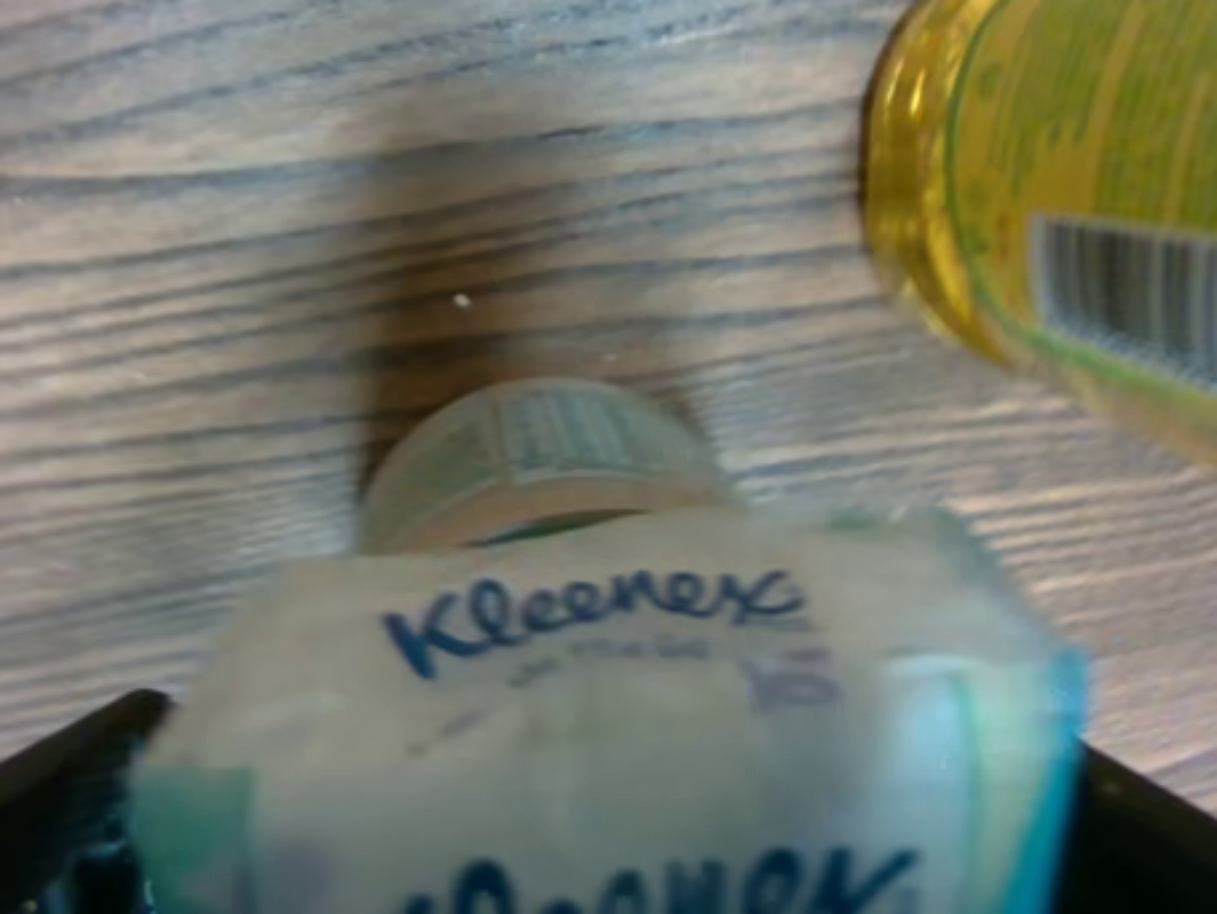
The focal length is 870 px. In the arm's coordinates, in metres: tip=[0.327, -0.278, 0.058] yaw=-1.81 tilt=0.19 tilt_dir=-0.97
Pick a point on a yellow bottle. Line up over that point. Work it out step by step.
Yellow bottle: at (1148, 108)
Going straight down, the gripper lands at: (524, 510)
Offset right in the picture ~ 0.058 m
Offset up in the picture ~ 0.067 m
Picture right, in the arm's axes = (cos(yaw), sin(yaw)) = (cos(-1.81), sin(-1.81)) = (-0.237, -0.972)
Picture up, in the arm's axes = (-sin(yaw), cos(yaw)) = (0.972, -0.237)
Move = offset right * picture right + offset up * picture up = 0.058 * (-0.237, -0.972) + 0.067 * (0.972, -0.237) = (0.051, -0.072) m
Target = tip + move = (0.327, -0.278) + (0.051, -0.072) = (0.378, -0.350) m
Length of the move = sqrt(0.051**2 + (-0.072)**2) = 0.088 m
Lined up before the move (within 0.02 m)? 0.088 >= 0.02, so no
